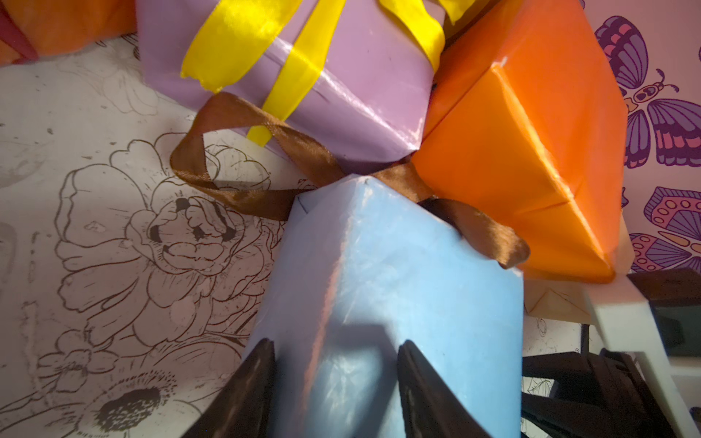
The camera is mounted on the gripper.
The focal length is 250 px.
(1) How far away from the viewer does the spot at pixel <483, 131> sit?
Solution: 0.124 meters.
(2) quick q: the spot at pixel <337, 238> under 0.055 meters from the cam? True or false?
Solution: False.
(3) distance from camera to the spot at pixel <547, 105>?
Solution: 0.128 meters.
(4) For the spot at pixel <57, 412> and the spot at pixel <417, 422>, which is farther from the camera?
Solution: The spot at pixel <57, 412>.
(5) Say which is nearer to the lens: the spot at pixel <357, 163> or the spot at pixel <440, 374>.
Solution: The spot at pixel <440, 374>.
(6) How much distance lies between the spot at pixel <337, 238> and the spot at pixel <417, 422>, point to point?
Solution: 0.063 meters.
